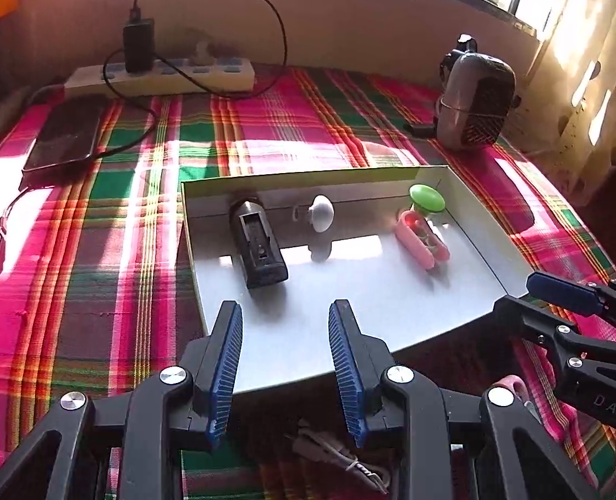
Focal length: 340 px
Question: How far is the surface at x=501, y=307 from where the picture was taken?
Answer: 17.2 centimetres

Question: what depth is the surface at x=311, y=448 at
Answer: 14.9 centimetres

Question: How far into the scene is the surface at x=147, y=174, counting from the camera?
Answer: 26.7 centimetres

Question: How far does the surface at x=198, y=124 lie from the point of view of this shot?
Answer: 33.2 centimetres

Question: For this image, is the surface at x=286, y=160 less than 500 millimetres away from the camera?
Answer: Yes

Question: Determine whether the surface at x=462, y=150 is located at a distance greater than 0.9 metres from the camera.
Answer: No

